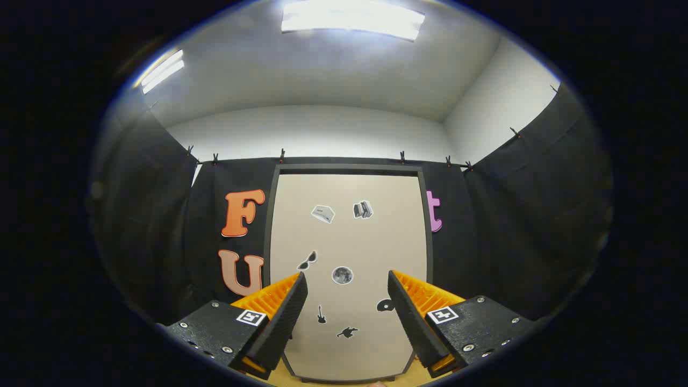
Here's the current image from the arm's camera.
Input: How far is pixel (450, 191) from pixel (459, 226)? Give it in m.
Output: Estimated: 0.294m.
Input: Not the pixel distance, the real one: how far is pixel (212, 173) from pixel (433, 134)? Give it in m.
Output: Best guess: 2.167m.
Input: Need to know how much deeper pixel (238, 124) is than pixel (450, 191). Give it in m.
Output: By about 0.348m.
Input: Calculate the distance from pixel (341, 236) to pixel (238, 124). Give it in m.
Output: Around 1.914m.
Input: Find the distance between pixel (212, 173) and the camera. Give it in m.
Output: 0.987m or so.
